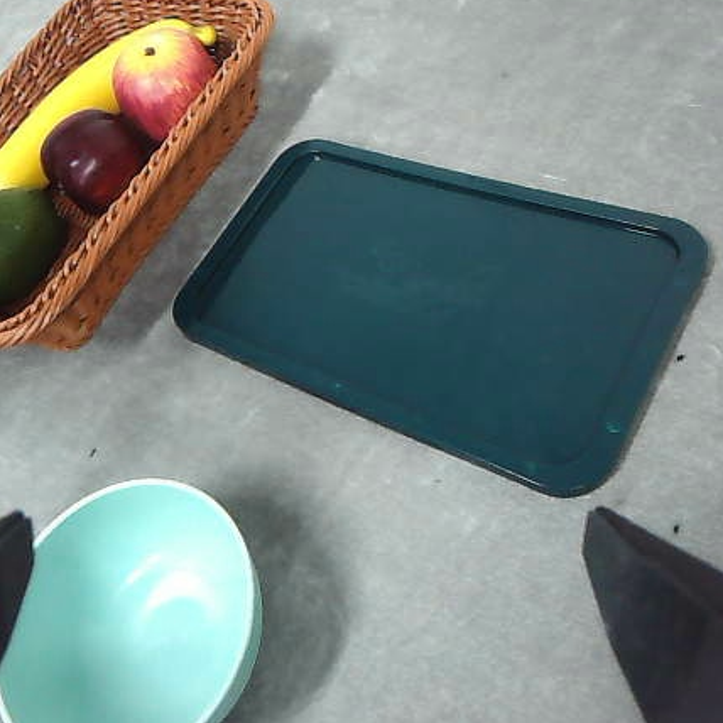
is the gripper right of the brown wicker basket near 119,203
Yes.
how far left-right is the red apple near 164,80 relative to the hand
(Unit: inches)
3.6 in to the left.
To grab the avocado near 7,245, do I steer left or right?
Left.
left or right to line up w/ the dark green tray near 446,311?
Right.
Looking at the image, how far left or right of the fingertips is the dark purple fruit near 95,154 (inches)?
5.3 in to the left.
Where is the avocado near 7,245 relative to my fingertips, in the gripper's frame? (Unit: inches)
7.3 in to the left, 1.5 in down, 14.1 in forward.
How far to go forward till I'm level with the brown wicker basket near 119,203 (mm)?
Around 342 mm.
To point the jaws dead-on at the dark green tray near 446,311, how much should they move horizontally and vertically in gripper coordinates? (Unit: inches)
2.9 in to the right, 2.3 in down.
